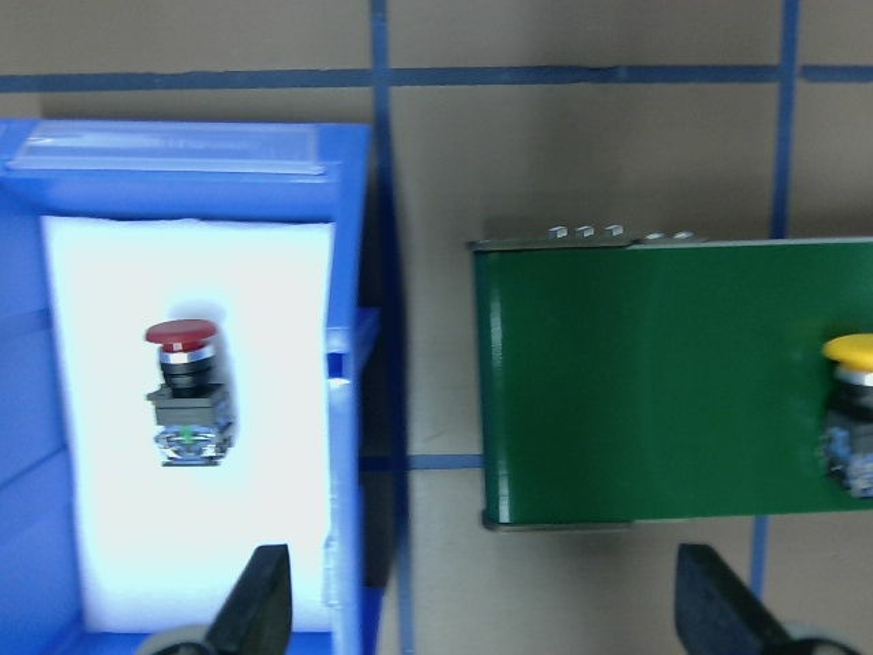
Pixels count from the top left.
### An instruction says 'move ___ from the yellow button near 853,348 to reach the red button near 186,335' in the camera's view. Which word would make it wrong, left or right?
right

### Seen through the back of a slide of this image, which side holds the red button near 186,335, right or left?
right

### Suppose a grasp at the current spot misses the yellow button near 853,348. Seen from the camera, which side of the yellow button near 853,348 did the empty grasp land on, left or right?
left

